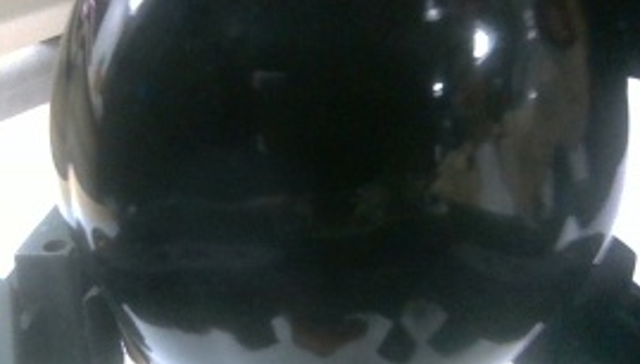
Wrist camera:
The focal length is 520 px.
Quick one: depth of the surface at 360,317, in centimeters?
Roughly 6.2 cm from the viewpoint.
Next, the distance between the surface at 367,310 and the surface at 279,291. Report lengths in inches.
About 0.4 in.
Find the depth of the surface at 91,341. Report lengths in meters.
The camera is 0.075 m from the surface at 91,341.
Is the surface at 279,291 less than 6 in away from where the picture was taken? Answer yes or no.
Yes
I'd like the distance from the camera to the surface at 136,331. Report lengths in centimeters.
About 7.2 cm.
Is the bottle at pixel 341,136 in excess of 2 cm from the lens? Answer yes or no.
Yes
